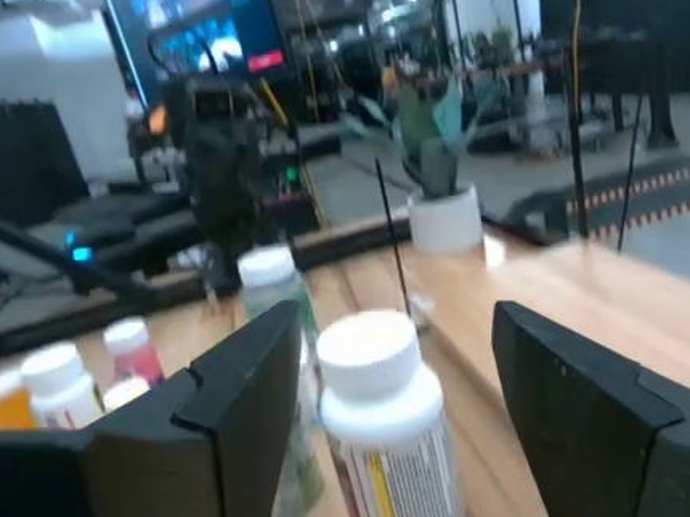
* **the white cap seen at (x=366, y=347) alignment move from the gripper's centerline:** 0.5 cm to the left and 8.6 cm down
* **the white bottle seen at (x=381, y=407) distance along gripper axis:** 10.5 cm
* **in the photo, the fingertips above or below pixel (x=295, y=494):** above
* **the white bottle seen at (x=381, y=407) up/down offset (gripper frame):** 10.9 cm down
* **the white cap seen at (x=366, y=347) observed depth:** 25.2 cm
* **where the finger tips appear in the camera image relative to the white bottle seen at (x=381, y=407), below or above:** above
